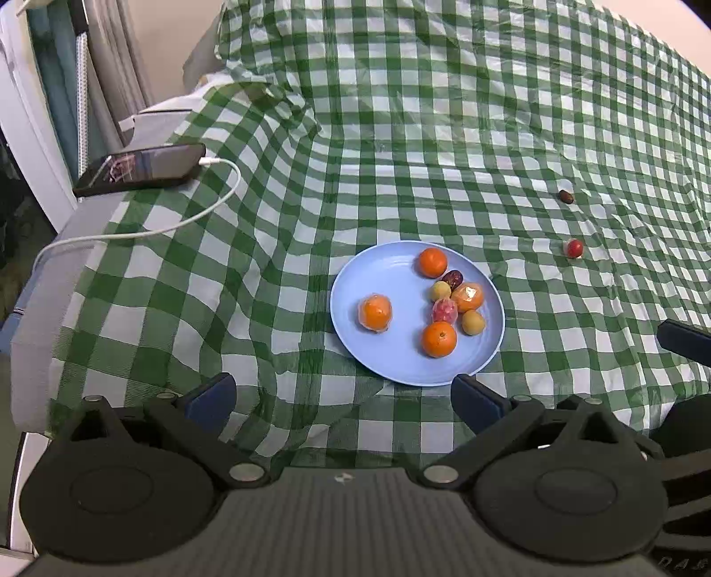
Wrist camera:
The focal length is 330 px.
The black phone at <142, 169> sits deeper in the scene than the point at <182, 333>, by 63 mm.
The dark date at <565, 195> sits deeper in the scene than the light blue plate at <391, 355>, by 162 mm.
The point at <359, 183> sits deeper in the scene than the point at <385, 240>, by 81 mm.
The point at <467, 136> sits deeper in the scene than the point at <619, 304>, by 206 mm.
The z-distance from the camera to the small red fruit at <574, 247> is 415 mm.
